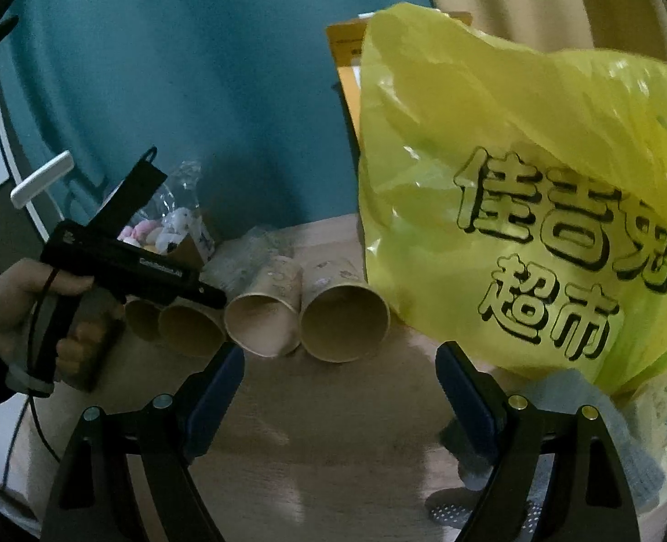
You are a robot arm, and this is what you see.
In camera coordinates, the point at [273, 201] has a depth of 0.431 metres.
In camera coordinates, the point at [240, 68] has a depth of 0.286 metres.
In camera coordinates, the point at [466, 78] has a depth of 0.103 metres.
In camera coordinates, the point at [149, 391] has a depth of 0.242 metres.
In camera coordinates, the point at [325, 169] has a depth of 0.372 metres.
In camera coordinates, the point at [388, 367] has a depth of 0.207 metres.
